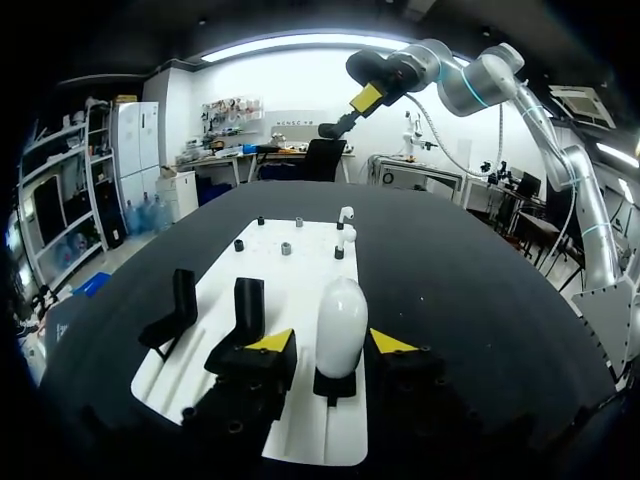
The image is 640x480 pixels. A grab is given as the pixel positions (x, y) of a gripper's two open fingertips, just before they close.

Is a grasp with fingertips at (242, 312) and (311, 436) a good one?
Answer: No

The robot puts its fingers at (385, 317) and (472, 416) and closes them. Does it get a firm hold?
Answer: No

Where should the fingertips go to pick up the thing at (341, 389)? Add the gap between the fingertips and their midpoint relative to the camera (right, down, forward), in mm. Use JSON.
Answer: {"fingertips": [[295, 344], [380, 349]], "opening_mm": 45, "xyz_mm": [2, 50, 102]}

